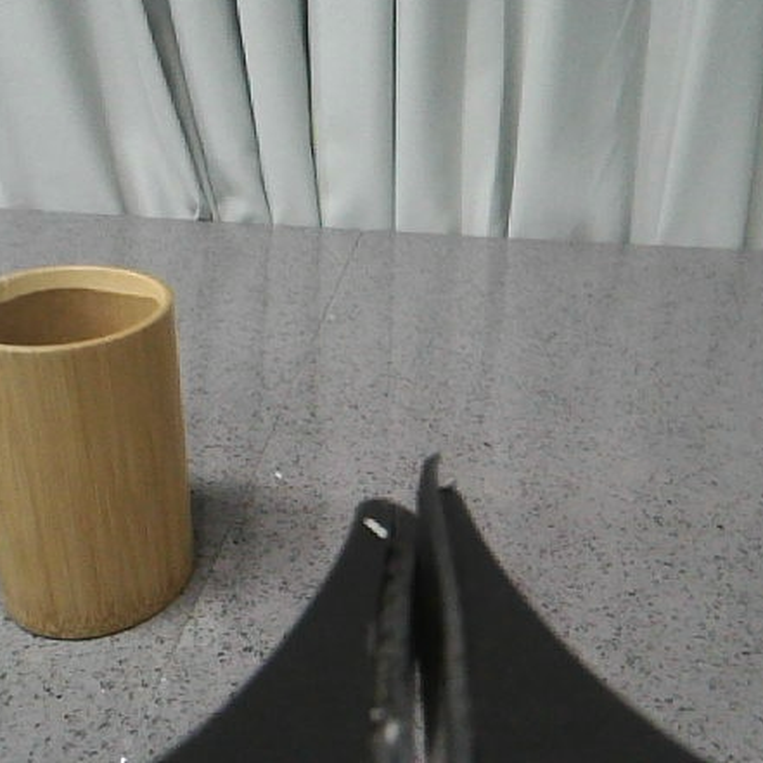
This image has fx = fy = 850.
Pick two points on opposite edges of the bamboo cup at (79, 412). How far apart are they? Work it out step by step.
Actual size ≈ 15.1 cm
Endpoints: (48, 267), (125, 628)
Size in pixels = √((125 - 48)² + (628 - 267)²) = 369 px
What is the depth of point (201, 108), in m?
0.776
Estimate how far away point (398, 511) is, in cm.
10.9
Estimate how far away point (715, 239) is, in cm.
78.5
